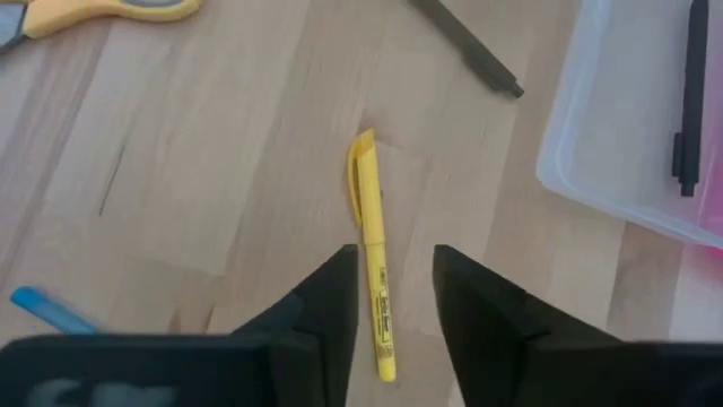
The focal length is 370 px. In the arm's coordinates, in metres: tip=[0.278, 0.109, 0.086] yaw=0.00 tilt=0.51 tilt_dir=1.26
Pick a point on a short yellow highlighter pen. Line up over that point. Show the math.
Short yellow highlighter pen: at (371, 266)
Where the gripper would land: (350, 257)
Error right in the picture ≈ 0.011 m
Error up in the picture ≈ -0.005 m
Picture right, in the arm's axes = (cos(yaw), sin(yaw)) = (cos(0.00), sin(0.00)) = (1.000, 0.000)
Picture up, in the arm's axes = (-sin(yaw), cos(yaw)) = (0.000, 1.000)
Move = error right * picture right + error up * picture up = 0.011 * (1.000, 0.000) + (-0.005) * (0.000, 1.000) = (0.011, -0.005) m
Goal = tip + move = (0.278, 0.109) + (0.011, -0.005) = (0.289, 0.104) m
Length of the move = sqrt(0.011^2 + (-0.005)^2) = 0.012 m
Lined up already (within 0.02 m)? 0.012 < 0.02, so yes
